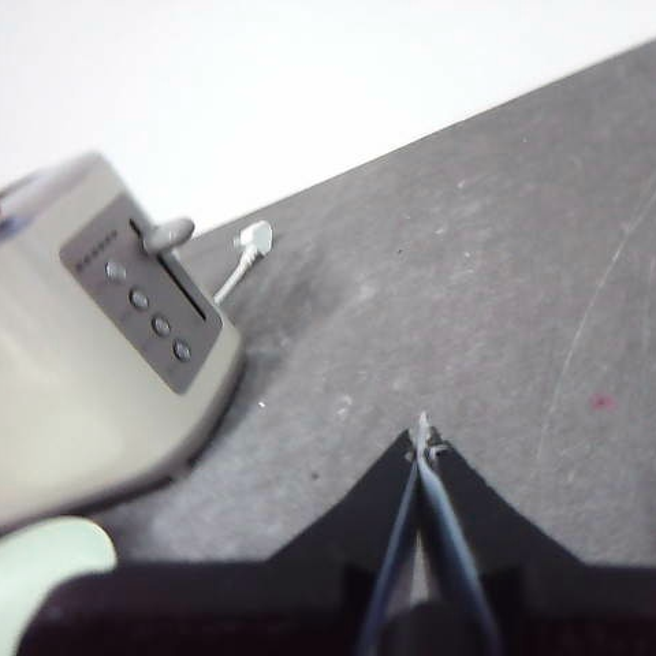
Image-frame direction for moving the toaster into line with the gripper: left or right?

right

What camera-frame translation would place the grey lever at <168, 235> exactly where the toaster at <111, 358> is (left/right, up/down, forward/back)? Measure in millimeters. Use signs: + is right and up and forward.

-19, -76, -34

